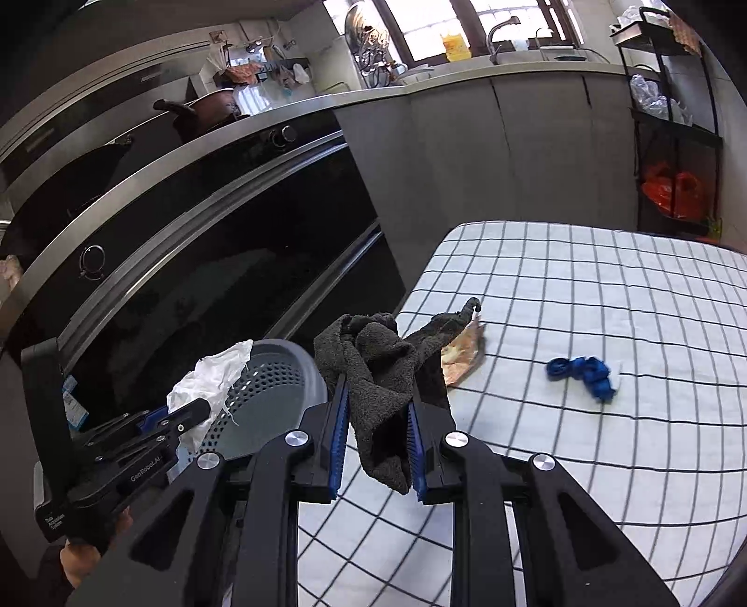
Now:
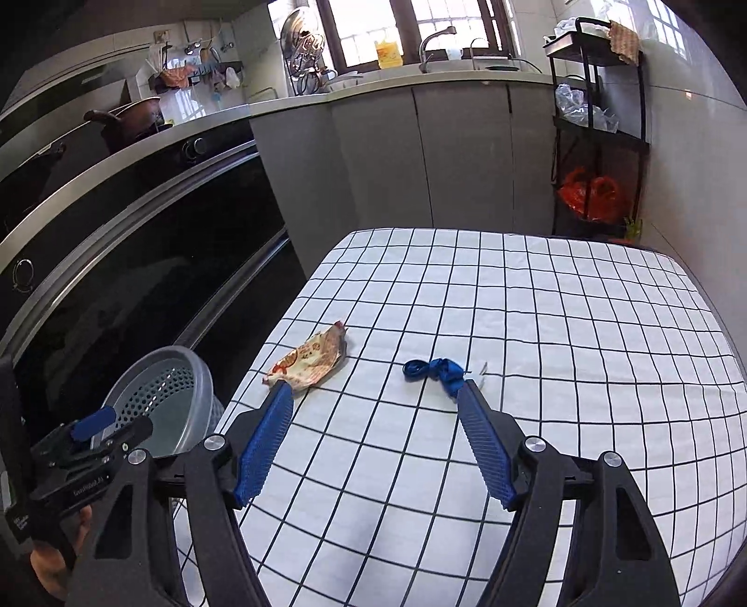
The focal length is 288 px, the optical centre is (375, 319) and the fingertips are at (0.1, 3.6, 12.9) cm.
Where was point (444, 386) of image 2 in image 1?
[588, 385]
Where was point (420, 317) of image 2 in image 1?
[552, 313]
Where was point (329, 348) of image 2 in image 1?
[469, 344]
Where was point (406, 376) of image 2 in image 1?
[549, 375]
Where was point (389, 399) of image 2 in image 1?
[533, 400]
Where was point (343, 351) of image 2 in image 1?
[481, 348]
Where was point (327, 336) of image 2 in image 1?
[467, 332]
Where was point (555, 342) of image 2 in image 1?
[675, 342]
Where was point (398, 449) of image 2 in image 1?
[546, 453]
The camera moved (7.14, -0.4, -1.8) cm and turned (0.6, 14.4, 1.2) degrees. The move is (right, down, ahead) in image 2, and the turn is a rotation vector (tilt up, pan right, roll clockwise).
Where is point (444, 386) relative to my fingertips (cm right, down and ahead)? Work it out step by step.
Same point in image 1: (588, 385)
Lens distortion: too large to triangulate
Depth by eye: about 25.9 cm
Right of the camera: about 6.5 cm
Down from the camera: about 6.2 cm
Offset = (right, down, depth) - fingertips = (6.5, 6.2, 25.9) - (0.1, 3.6, 12.9) = (6.4, 2.6, 13.0) cm
Is that point where the fingertips would close? no
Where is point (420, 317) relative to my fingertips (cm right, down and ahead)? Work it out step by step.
Same point in image 1: (552, 313)
Lens distortion: too large to triangulate
Depth by eye: about 34.5 cm
Right of the camera = (x - centre x) * depth / focal length = (420 - 375) * 34.5 / 288 = 5.4 cm
Down from the camera = (y - centre y) * depth / focal length = (317 - 319) * 34.5 / 288 = -0.2 cm
Offset = (right, down, depth) - fingertips = (5.4, -0.2, 34.5) - (0.1, 3.6, 12.9) = (5.3, -3.8, 21.6) cm
Is that point where the fingertips would close? no
